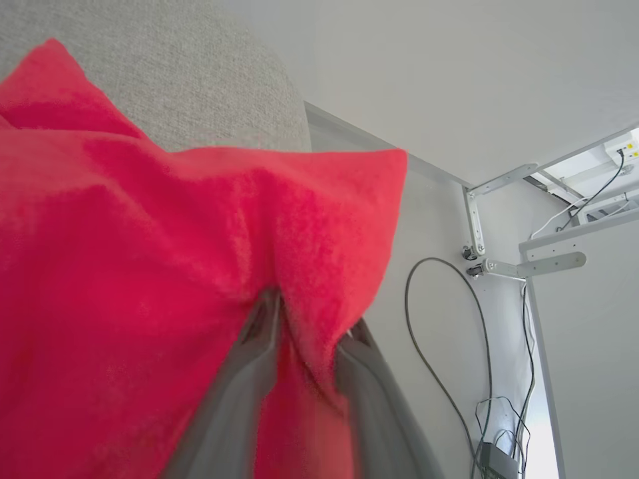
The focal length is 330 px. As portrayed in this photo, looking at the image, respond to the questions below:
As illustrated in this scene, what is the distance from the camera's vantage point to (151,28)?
0.729 ft

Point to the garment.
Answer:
(74, 265)

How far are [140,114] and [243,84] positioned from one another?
4.06 inches

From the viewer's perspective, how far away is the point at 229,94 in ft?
0.82

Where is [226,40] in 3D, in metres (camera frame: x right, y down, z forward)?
(-0.080, -0.171, 0.274)

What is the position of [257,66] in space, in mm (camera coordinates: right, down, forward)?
(-56, -155, 289)

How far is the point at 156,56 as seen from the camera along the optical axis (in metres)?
0.21

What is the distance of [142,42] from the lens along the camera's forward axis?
0.21 meters

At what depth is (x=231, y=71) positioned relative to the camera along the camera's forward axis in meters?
0.26

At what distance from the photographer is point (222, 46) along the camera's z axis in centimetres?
26.7

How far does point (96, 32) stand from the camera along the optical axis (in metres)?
0.19

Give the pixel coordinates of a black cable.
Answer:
(486, 328)

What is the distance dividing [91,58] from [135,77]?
0.03 metres

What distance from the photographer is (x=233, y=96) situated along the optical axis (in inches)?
9.95
